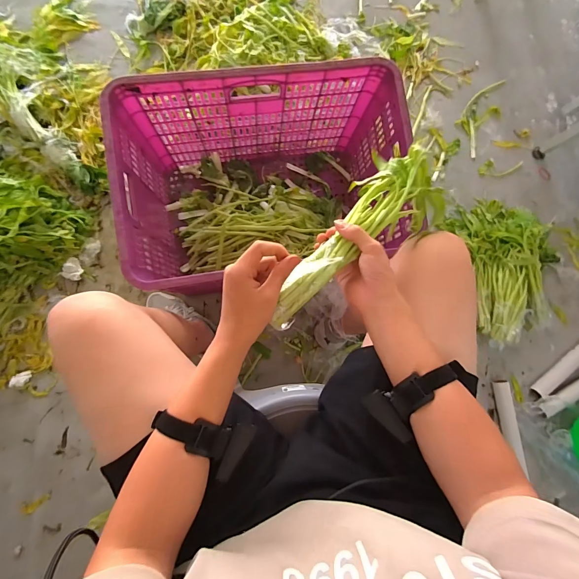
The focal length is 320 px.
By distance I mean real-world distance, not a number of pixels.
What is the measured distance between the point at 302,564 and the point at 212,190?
0.900 metres

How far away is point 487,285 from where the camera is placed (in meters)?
1.034

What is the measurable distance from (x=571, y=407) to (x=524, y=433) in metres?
0.174

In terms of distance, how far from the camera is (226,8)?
40.94 inches

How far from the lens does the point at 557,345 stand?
1051 millimetres

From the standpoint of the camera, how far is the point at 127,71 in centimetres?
102.0

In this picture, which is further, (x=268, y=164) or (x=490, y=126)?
(x=490, y=126)

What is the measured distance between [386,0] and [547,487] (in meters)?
1.690

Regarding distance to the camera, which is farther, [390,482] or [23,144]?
[23,144]

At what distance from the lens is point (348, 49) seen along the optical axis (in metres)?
1.073

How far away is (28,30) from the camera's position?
3.204 feet

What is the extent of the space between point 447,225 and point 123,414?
1067mm

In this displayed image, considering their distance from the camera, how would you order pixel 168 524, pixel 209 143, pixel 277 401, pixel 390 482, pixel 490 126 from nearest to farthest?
pixel 168 524 → pixel 390 482 → pixel 277 401 → pixel 209 143 → pixel 490 126

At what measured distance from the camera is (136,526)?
338mm

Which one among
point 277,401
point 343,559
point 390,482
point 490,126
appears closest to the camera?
point 343,559

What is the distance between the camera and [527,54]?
1136mm

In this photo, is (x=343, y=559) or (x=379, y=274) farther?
(x=379, y=274)

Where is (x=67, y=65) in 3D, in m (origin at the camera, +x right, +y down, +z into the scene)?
(-0.675, -0.681, 0.979)

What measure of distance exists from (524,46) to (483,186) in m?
0.540

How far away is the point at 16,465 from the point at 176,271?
0.721 metres

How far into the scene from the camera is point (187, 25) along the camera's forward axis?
40.43 inches

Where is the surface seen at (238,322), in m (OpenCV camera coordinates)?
(-0.062, 0.041, 0.394)

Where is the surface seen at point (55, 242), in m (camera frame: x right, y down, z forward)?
(-0.680, -0.137, 0.937)
